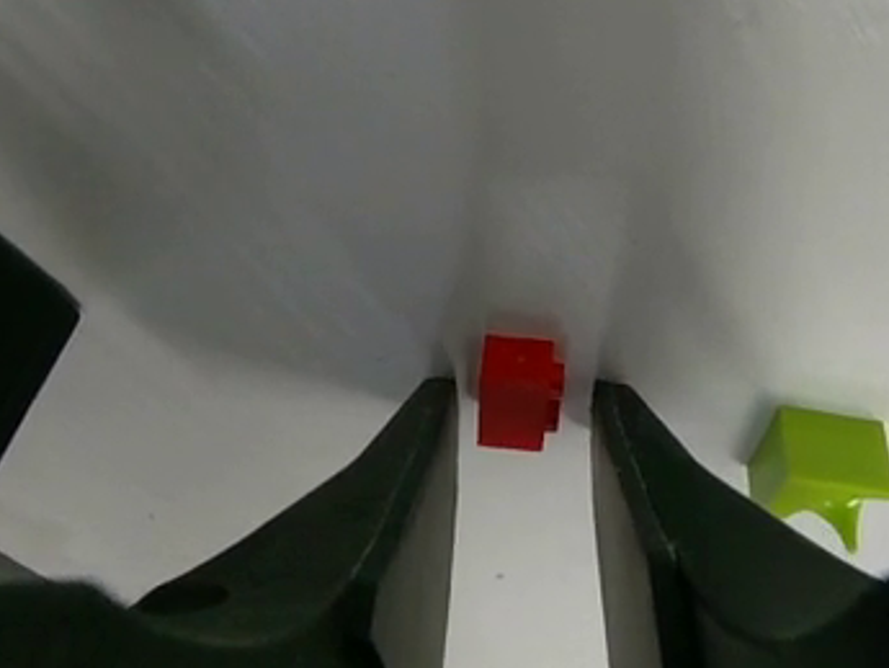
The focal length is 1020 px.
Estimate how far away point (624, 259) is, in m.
0.13
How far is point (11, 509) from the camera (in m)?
0.18
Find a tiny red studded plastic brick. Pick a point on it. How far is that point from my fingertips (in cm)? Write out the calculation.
Where the fingertips would meet: at (522, 395), depth ≈ 14.9 cm
Tiny red studded plastic brick: at (519, 390), depth ≈ 13.9 cm
Ahead = object depth - fingertip depth = 13.9 - 14.9 = -1.0 cm
Right of the fingertips ≈ 0.0 cm
Down from the fingertips ≈ -0.2 cm
Straight-line distance = √(ahead² + right² + down²) = √((-1.0)² + 0.0² + (-0.2)²) = 1.0 cm
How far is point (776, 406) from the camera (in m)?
0.14
